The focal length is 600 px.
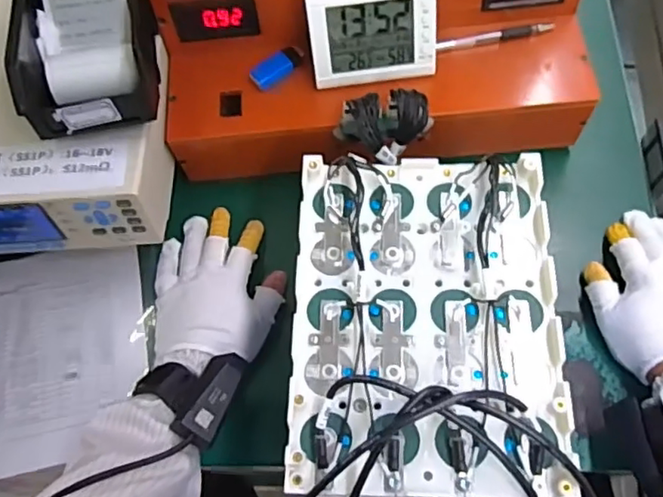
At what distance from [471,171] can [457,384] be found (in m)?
0.157

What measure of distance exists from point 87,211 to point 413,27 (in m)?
0.322

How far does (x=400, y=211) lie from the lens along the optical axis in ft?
1.457

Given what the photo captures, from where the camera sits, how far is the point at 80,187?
0.489 meters

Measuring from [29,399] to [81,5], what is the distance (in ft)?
1.164

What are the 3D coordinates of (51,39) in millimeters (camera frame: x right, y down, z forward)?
(-245, -183, 529)

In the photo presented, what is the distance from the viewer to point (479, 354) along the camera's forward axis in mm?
397

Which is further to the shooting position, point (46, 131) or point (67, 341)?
point (67, 341)

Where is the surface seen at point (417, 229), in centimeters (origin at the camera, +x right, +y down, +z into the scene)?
(6.3, -1.4, 43.9)

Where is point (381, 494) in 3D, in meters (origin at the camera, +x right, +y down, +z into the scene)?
(0.031, 0.149, 0.366)

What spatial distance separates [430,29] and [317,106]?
0.415 ft

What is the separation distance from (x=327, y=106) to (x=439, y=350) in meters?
0.283

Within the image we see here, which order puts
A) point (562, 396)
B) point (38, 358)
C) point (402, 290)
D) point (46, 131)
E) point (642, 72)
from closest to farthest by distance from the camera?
1. point (562, 396)
2. point (402, 290)
3. point (46, 131)
4. point (38, 358)
5. point (642, 72)

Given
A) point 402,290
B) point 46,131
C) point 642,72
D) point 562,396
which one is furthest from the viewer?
point 642,72

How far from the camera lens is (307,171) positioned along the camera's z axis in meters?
0.453

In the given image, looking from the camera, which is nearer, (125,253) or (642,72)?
(125,253)

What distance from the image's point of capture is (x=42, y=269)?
2.034ft

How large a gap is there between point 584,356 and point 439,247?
8.16 inches

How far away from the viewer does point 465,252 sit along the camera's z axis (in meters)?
0.429

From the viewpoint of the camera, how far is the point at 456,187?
0.444 meters

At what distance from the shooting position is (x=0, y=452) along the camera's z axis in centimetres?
53.5

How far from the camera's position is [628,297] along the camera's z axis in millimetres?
515

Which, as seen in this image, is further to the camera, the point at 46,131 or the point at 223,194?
the point at 223,194
